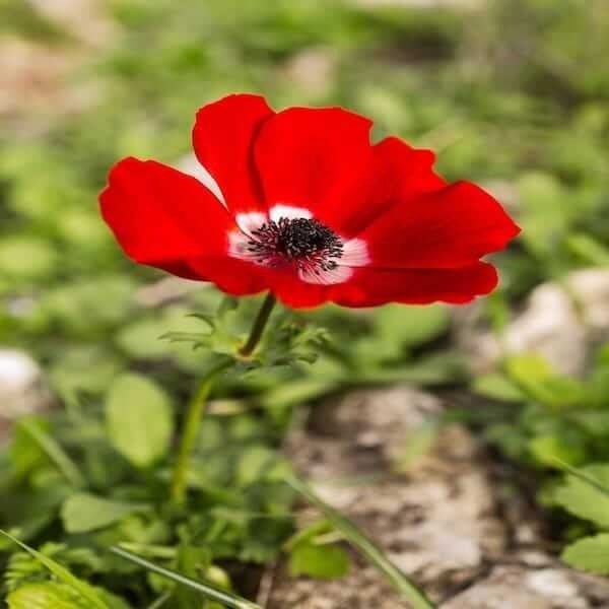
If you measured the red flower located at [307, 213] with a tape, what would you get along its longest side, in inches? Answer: 2.3 inches.
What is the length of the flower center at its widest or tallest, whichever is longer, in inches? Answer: 0.5 inches.
